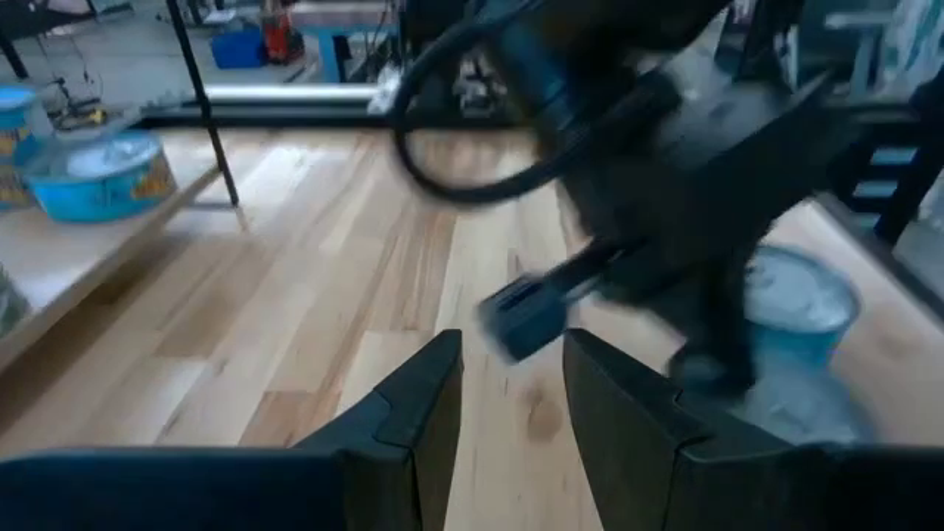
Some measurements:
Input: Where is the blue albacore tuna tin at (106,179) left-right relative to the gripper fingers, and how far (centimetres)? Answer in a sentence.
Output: I need to move sideways to line up with the blue albacore tuna tin at (106,179), and the move is 25.7 centimetres left.
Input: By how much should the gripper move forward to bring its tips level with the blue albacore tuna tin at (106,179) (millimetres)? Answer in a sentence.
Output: Along the tool axis, the blue albacore tuna tin at (106,179) sits beyond the tool tip by 220 millimetres.
